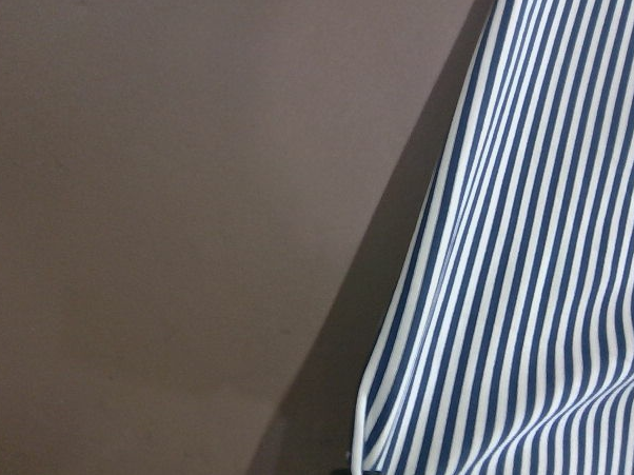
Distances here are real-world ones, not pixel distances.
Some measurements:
Input: The spot at pixel (185, 102) is how far from the spot at pixel (371, 378)?
Output: 129 millimetres
Input: Tell me the distance between the spot at pixel (428, 181) and the spot at pixel (39, 178).
Output: 153 millimetres
Input: How distant is the spot at pixel (84, 387) from the spot at pixel (483, 291)?
Output: 159 millimetres
Input: I want to know how far the spot at pixel (428, 181) is from the camera.
Output: 198 millimetres
Input: Give the depth of the spot at pixel (483, 291) relative to the camera.
Output: 195 millimetres
Input: Estimate the distance between the camera and the spot at pixel (84, 387).
Output: 187 millimetres
Input: How far does the spot at pixel (369, 458) lie from the point of view of this shot?
Output: 174 millimetres
